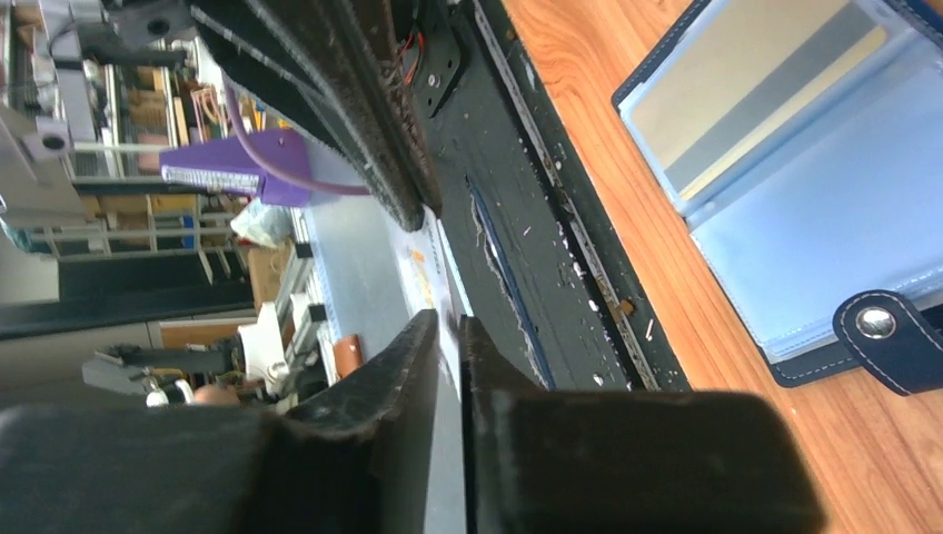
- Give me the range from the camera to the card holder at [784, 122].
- 17.3 cm.
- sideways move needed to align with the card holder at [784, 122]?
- 12.2 cm to the right.
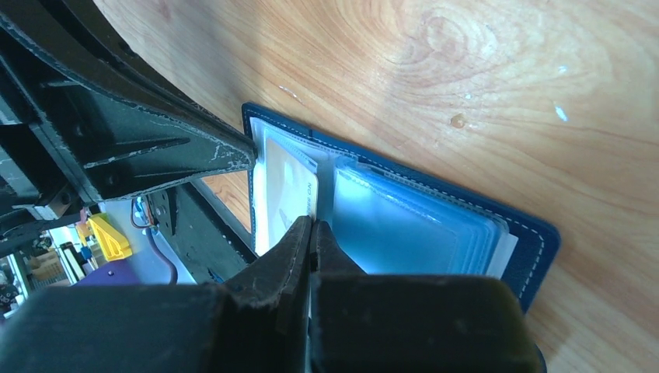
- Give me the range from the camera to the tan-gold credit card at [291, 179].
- 16.4 cm.
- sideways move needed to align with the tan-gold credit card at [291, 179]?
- 1.1 cm to the left.
